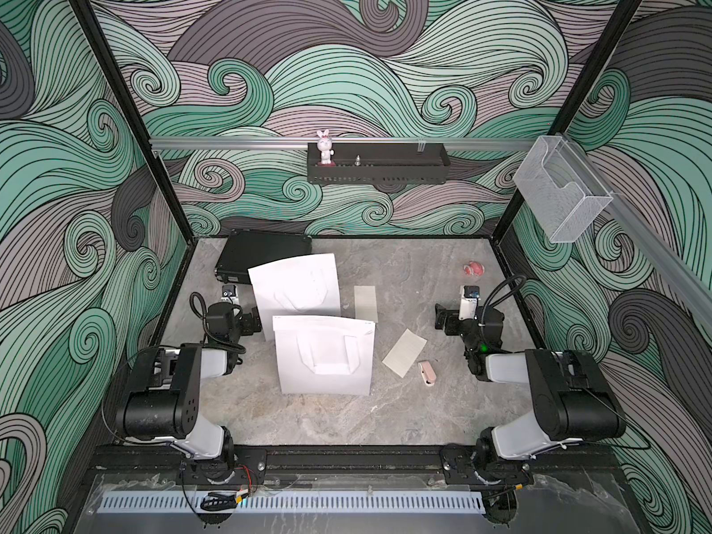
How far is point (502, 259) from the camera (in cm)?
123.6
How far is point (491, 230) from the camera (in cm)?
125.9
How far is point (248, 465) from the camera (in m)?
0.744
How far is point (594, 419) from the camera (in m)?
0.444
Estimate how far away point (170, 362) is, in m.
0.519
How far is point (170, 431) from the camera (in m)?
0.448
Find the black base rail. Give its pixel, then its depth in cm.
(572, 465), 75.6 cm
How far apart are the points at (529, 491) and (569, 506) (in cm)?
8.0
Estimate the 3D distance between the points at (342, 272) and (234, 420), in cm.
56.2
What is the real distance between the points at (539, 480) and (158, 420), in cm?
81.1
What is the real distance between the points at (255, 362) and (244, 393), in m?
0.090
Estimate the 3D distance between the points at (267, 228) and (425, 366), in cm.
74.1
